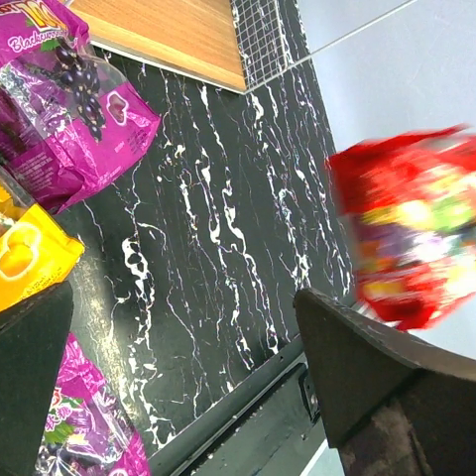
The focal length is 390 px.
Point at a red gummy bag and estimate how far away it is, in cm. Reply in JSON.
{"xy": [413, 187], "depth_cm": 29.0}
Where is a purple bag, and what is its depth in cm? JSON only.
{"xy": [66, 124], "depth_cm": 26.8}
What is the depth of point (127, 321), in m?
0.363
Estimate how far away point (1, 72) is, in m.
0.244
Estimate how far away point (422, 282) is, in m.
0.297
